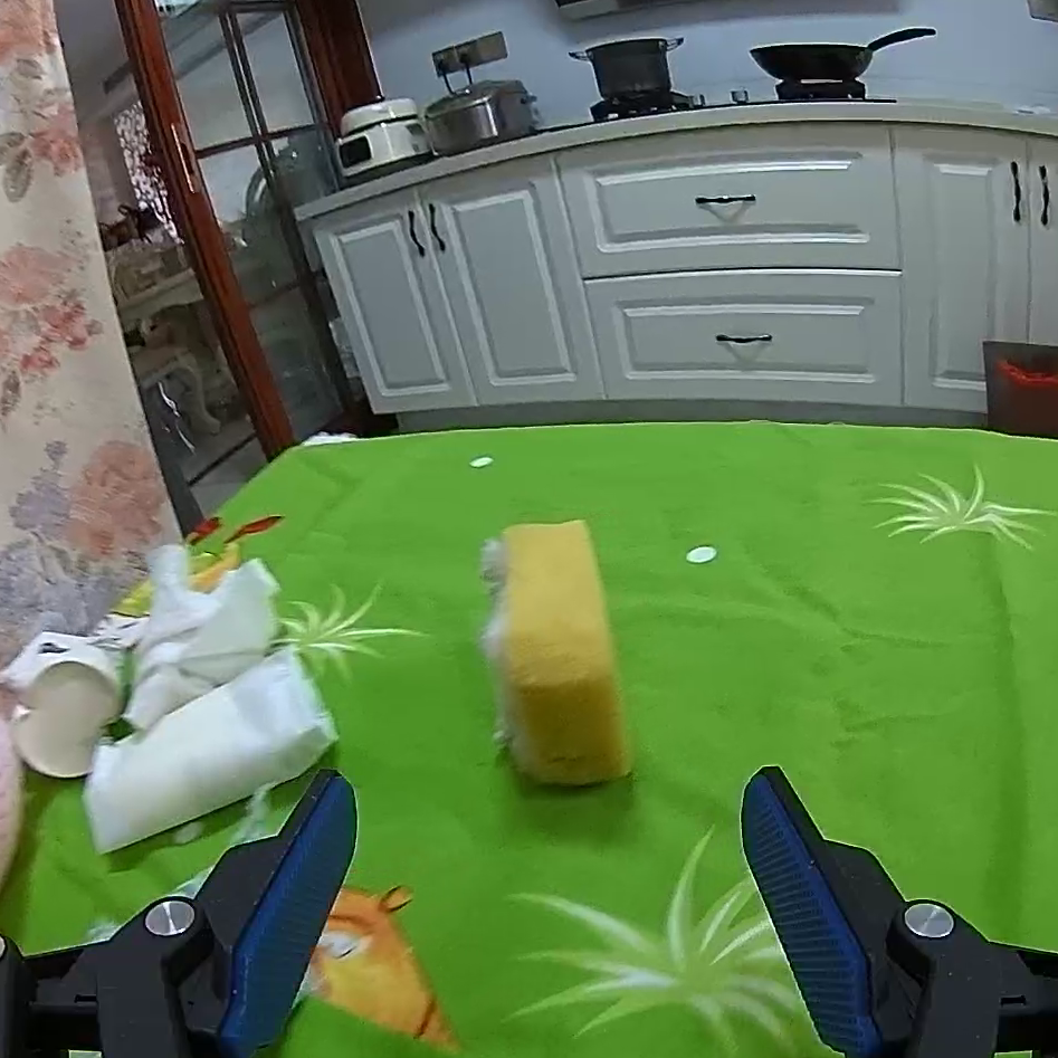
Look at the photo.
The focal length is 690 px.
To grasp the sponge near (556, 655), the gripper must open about 1.2 inches.
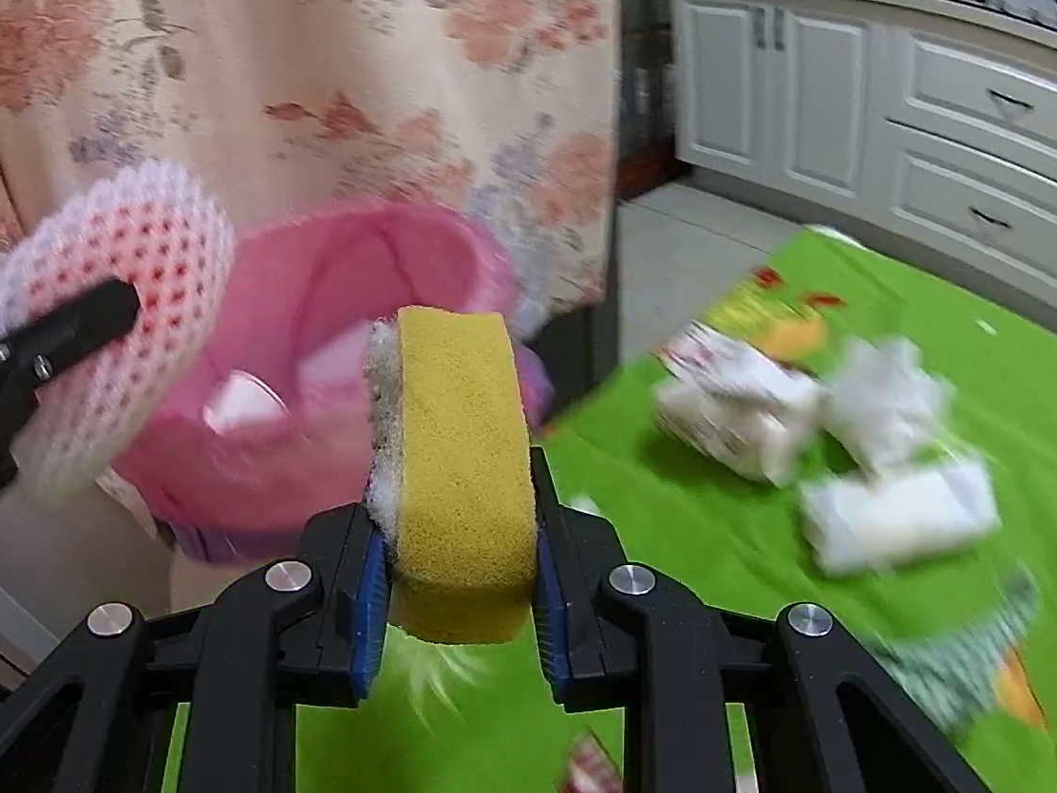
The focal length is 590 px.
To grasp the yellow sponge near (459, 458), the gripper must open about 1.1 inches.
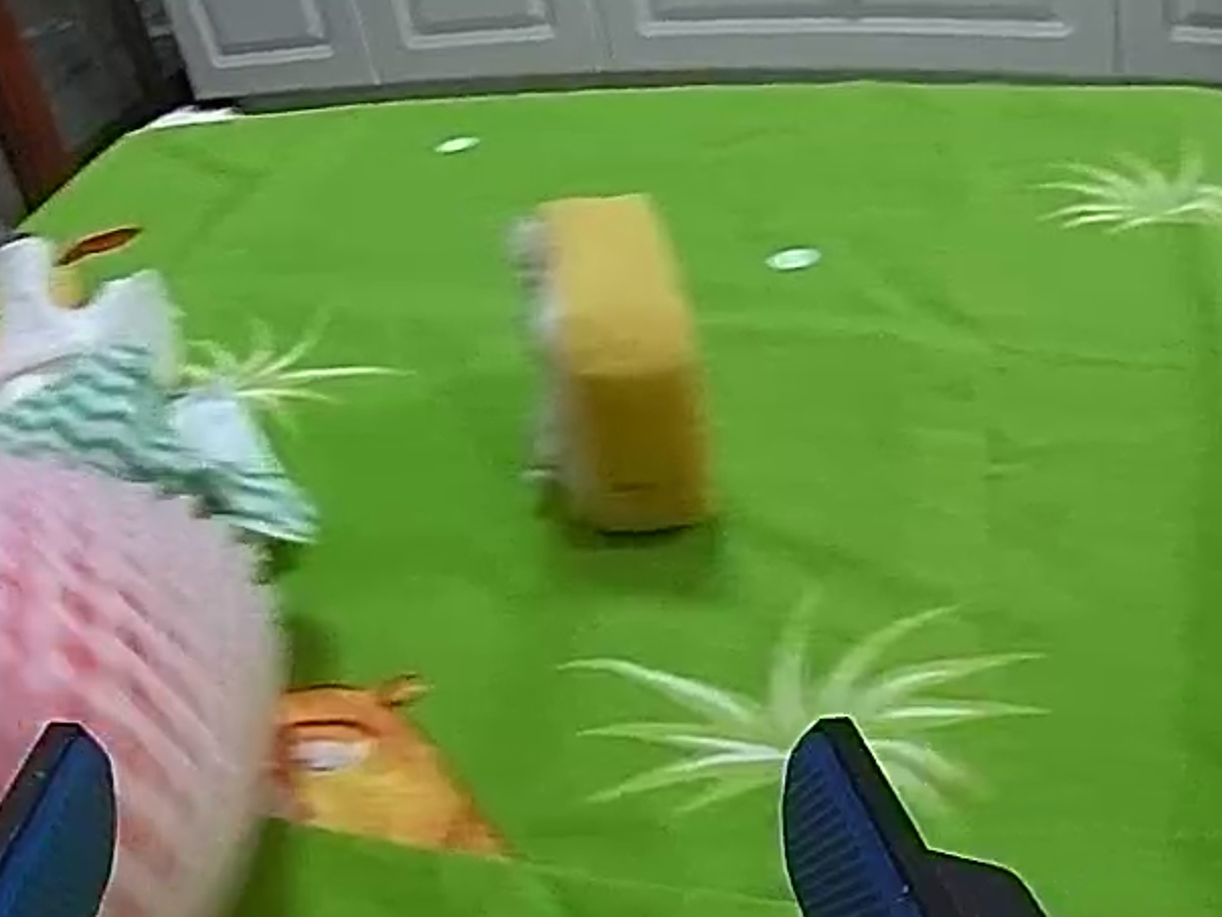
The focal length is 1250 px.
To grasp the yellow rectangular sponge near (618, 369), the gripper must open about 1.2 inches.
